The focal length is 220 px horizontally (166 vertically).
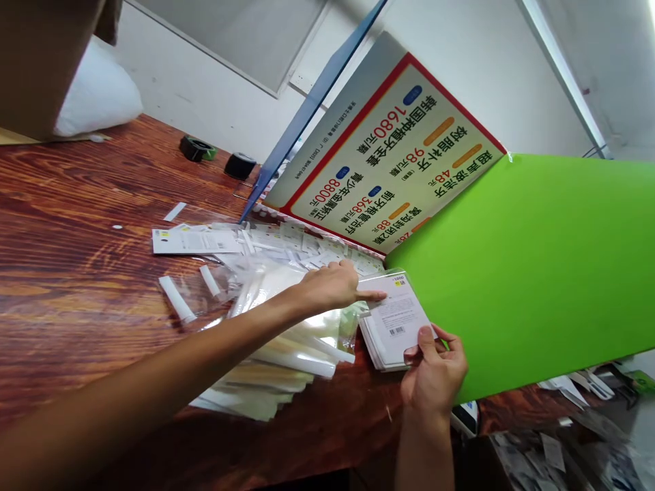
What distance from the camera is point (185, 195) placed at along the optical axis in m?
0.601

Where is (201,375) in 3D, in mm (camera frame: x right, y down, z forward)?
(-97, 135, 185)

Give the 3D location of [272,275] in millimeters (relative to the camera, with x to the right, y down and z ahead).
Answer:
(-90, 66, 380)

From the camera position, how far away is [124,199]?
49.1 centimetres

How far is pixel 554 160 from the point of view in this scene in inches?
18.38

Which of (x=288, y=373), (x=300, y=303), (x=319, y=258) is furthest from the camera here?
(x=319, y=258)

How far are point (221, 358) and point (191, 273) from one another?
0.271m

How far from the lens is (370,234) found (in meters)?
0.813

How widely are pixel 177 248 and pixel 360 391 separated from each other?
0.448 metres

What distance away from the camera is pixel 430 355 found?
0.271 meters

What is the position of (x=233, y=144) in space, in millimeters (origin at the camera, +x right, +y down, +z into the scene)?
(-701, -1010, 1719)

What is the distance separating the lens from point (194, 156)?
0.779 meters

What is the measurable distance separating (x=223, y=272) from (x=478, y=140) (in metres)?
0.767

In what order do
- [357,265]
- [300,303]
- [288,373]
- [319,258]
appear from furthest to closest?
1. [357,265]
2. [319,258]
3. [288,373]
4. [300,303]

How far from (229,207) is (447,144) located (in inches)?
25.97

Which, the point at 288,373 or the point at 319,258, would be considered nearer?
the point at 288,373

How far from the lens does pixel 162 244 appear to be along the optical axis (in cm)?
42.0

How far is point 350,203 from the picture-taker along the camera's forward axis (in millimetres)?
718

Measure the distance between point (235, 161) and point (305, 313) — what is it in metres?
0.834

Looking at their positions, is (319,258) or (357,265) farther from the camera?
(357,265)

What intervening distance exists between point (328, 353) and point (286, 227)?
520mm

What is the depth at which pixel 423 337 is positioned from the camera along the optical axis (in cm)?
30.0
